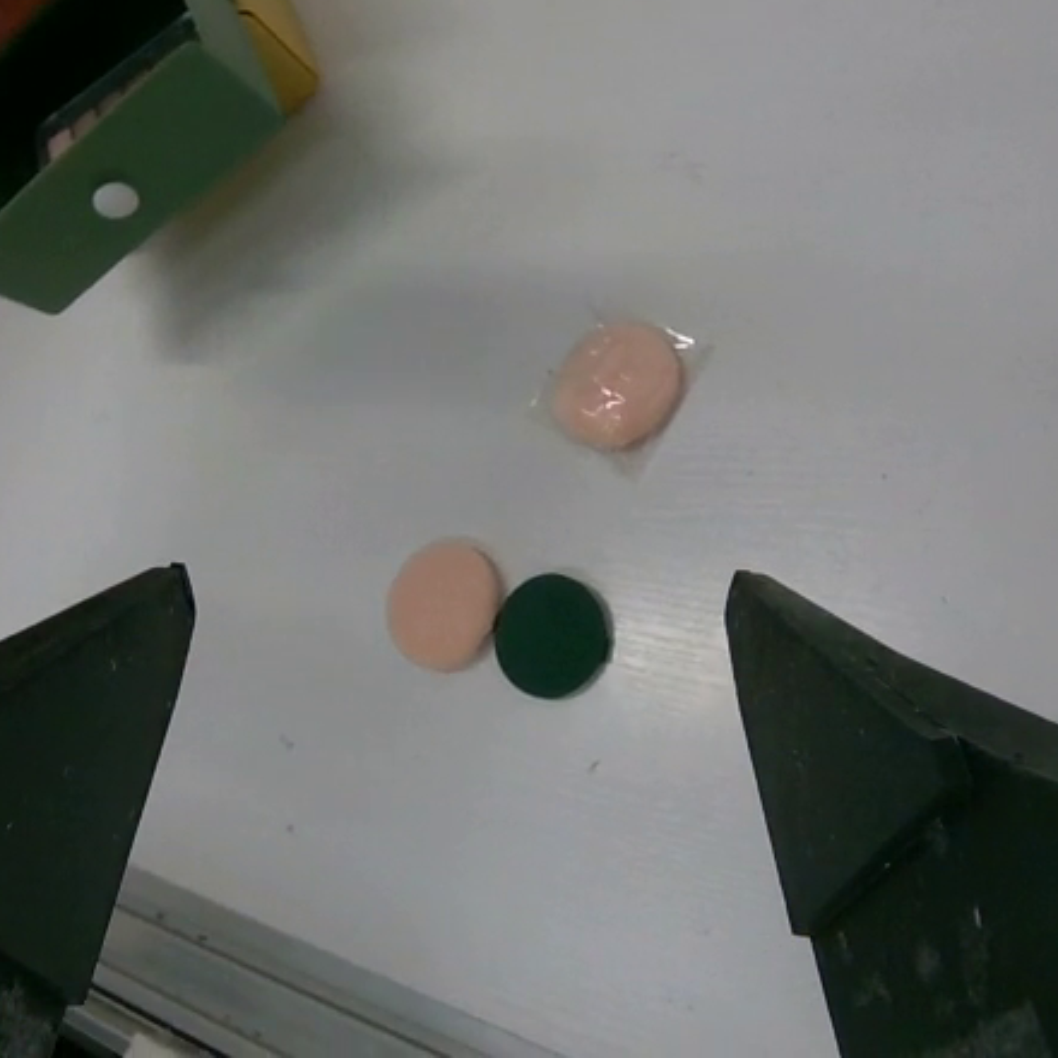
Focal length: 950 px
More than 11 cm wide: is that true of the pink disc at (621, 378)?
[1] No [2] Yes
Answer: [1]
Next: the small round white knob at (114, 198) or the dark-green disc at (551, 626), which is closer to the camera?
[1] the dark-green disc [2] the small round white knob
Answer: [1]
